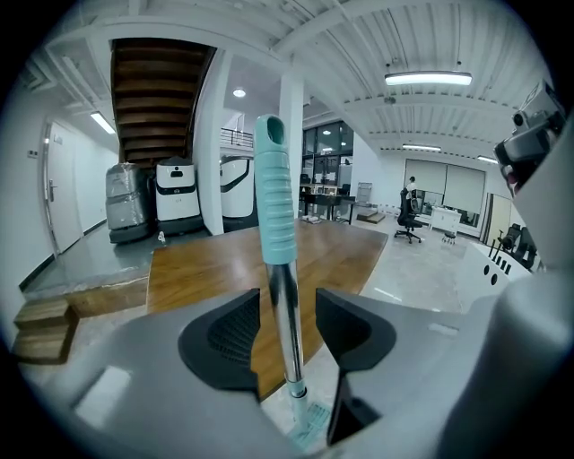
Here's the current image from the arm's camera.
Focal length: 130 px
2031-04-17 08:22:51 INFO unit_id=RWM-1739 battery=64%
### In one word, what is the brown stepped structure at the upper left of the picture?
Stairs

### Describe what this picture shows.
A wide-angle view of a bright, white-walled indoor workspace shows a robot gripper around an upright tool with a teal handle, with a wooden surface, large machines and office furniture behind it.

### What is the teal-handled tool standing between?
It is standing between the two black fingers of the gripper.

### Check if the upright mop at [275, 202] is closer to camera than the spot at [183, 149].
yep

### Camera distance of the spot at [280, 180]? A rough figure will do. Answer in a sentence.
The camera is 89mm from the spot at [280, 180].

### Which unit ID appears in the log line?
RWM-1739

